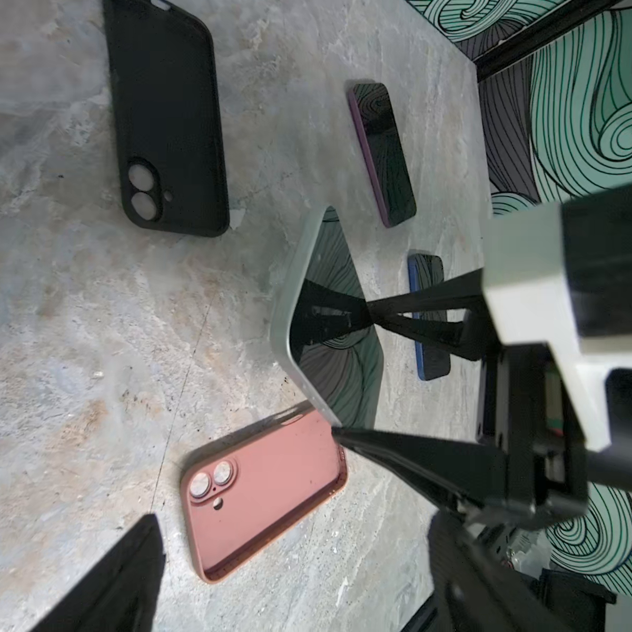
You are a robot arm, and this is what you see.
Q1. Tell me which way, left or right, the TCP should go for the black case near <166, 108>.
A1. Left, that's it.

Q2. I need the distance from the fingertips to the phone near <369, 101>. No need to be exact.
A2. Something like 42 centimetres.

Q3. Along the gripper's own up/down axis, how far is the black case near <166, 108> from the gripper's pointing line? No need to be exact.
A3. I'd say 10 centimetres up.

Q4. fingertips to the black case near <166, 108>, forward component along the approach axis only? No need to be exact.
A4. Roughly 22 centimetres.

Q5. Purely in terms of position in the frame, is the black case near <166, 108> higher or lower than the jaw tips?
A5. In the frame, the black case near <166, 108> appears higher than the jaw tips.

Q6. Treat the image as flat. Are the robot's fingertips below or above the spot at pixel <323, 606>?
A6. In the image, the robot's fingertips are above the spot at pixel <323, 606>.

